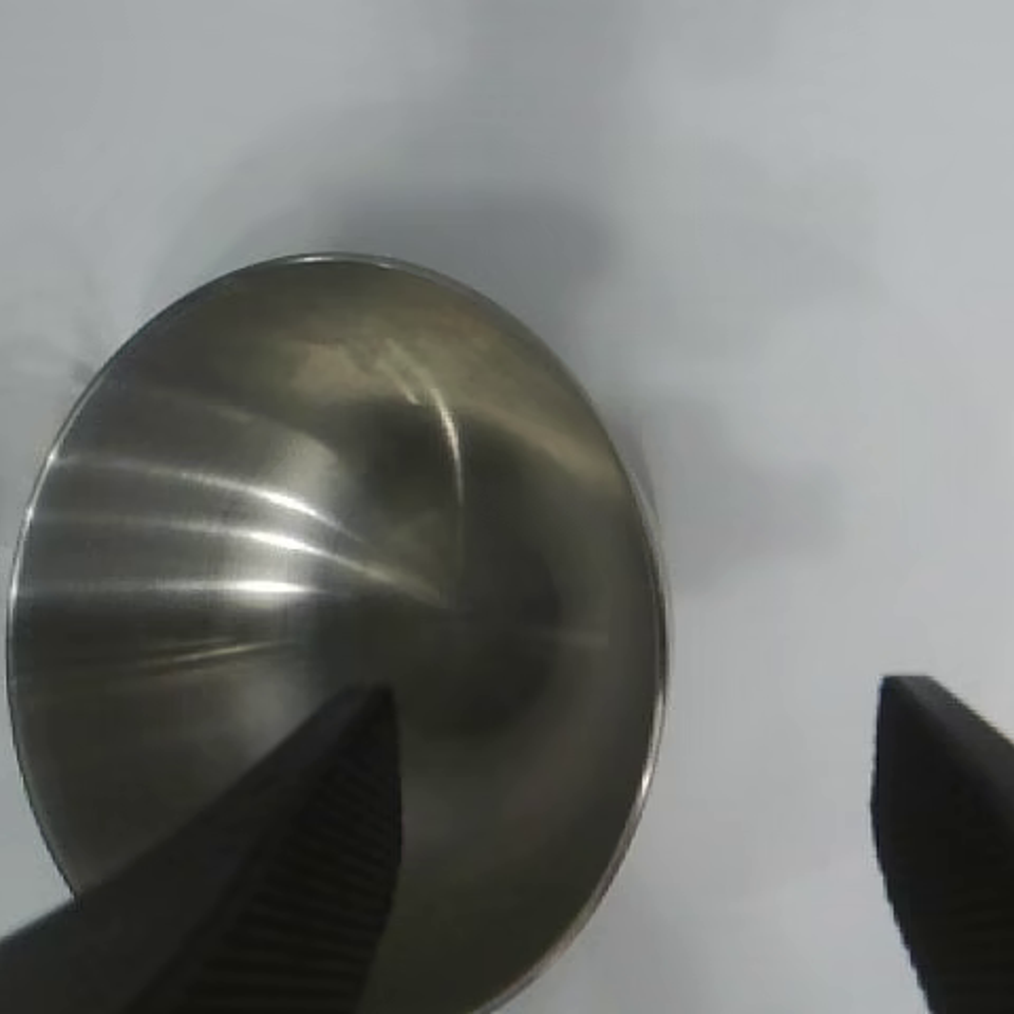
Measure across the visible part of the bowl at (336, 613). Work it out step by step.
True size ≈ 18.6 cm
Edge pixels: (35, 489), (658, 751)
Size in the image = sqrt((658 - 35)^2 + (751 - 489)^2) = 676 px
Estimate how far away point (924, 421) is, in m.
0.327
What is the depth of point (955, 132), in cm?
33.7
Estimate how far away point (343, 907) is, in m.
0.100
